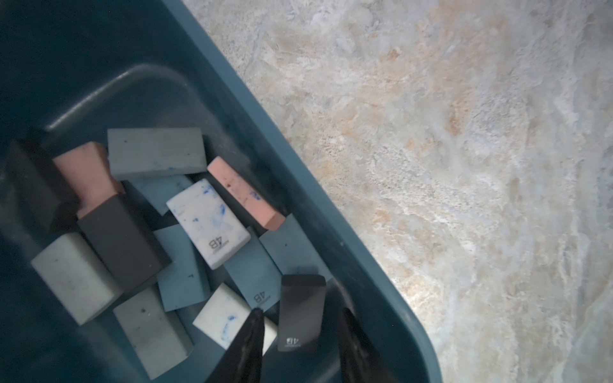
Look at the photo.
Q: Camera distance of pixel 367,163 in millimetres? Digits only.
A: 146
Q: Can you tell how far pixel 73,207 is from the camera in millimetres? Digits only.
A: 116
Q: distance camera pixel 239,347
Measure in millimetres. Digits only.
A: 71
Q: closer to camera: pixel 277,146 or pixel 220,128?
A: pixel 277,146
Q: Quick one: depth of pixel 53,271 in millimetres? Digits only.
A: 119
